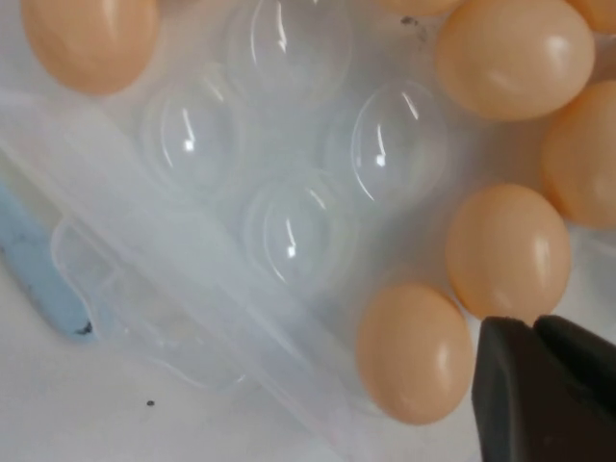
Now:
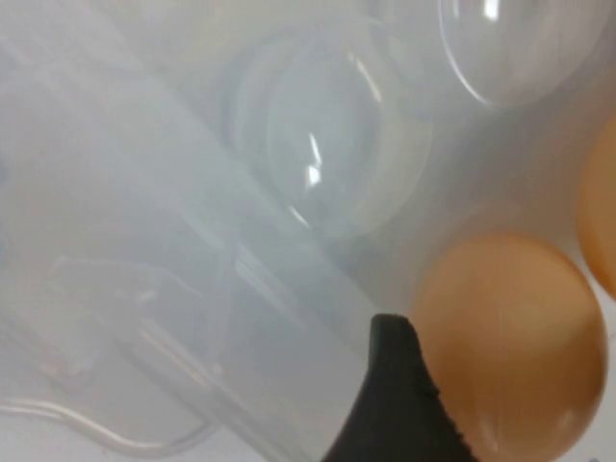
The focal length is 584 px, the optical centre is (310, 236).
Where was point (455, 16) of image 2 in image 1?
[362, 164]
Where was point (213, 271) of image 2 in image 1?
[232, 319]
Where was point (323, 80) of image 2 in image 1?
[293, 201]
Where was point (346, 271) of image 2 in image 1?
[315, 315]
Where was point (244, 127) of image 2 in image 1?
[249, 229]
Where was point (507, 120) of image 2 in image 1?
[399, 218]
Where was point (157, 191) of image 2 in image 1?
[198, 270]
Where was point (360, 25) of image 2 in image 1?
[311, 171]
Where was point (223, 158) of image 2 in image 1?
[237, 248]
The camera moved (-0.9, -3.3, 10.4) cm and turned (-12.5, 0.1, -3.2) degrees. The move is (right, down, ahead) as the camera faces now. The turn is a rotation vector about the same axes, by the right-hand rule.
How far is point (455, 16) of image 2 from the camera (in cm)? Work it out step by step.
Same point in image 1: (362, 164)
Lens distortion: small
With the camera's turn undone = (362, 164) rotated by (12.5, -0.1, 3.2) degrees = (372, 32)
Shift in x = 372 − 455 = -83 px
Pixels from centre = 372 − 310 = 62 px
Depth = (focal length × move right − pixels from centre × move ahead) ÷ shift = (584 × (-0.9) − 62 × 10.4) ÷ (-83) = (-525.6 − 644.8) ÷ (-83) = -1170.4 ÷ (-83) = 14.1 cm
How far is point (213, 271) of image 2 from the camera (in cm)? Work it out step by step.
Same point in image 1: (232, 319)
Lens distortion: small
With the camera's turn undone = (232, 319) rotated by (12.5, -0.1, 3.2) degrees = (231, 187)
Shift in y = 187 − 271 = -84 px
Pixels from centre = 187 − 236 = -49 px
Depth = (focal length × move down − pixels from centre × move ahead) ÷ shift = (584 × (-3.3) − (-49) × 10.4) ÷ (-84) = (-1927.2 − (-509.6)) ÷ (-84) = -1417.6 ÷ (-84) = 16.9 cm
